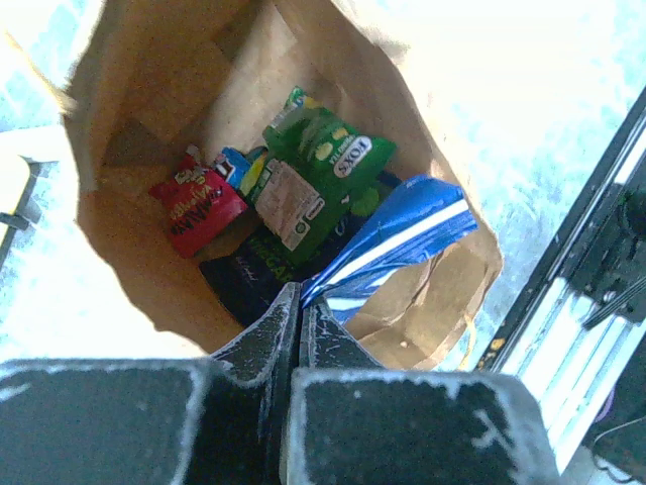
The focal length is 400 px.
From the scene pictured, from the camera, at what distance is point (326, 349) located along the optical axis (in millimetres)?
87

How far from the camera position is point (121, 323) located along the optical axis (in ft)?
1.50

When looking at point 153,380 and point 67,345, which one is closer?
point 153,380

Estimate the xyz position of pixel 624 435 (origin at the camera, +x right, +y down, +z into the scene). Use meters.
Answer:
(0.280, 0.176, 0.362)

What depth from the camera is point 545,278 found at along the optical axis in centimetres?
38.8

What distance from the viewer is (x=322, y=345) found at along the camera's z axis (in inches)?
3.49

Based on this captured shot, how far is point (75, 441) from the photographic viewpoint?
31 millimetres

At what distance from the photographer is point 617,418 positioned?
0.36 meters

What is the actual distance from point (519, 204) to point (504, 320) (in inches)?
4.69

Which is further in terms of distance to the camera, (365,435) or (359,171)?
(359,171)

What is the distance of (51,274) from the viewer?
1.578ft

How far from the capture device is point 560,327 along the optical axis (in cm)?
37.7

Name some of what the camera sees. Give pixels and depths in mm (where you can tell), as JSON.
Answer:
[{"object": "red packet", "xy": [197, 207], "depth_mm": 404}, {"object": "green packet", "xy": [318, 167]}, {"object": "dark packet", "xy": [247, 276]}, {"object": "blue snack packet", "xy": [396, 241], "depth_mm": 140}]

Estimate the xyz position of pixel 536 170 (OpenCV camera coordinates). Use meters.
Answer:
(0.222, -0.077, 0.405)

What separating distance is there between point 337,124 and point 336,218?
92 millimetres

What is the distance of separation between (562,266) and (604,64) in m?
0.22

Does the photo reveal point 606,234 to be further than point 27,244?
No

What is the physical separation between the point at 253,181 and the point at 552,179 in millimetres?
306
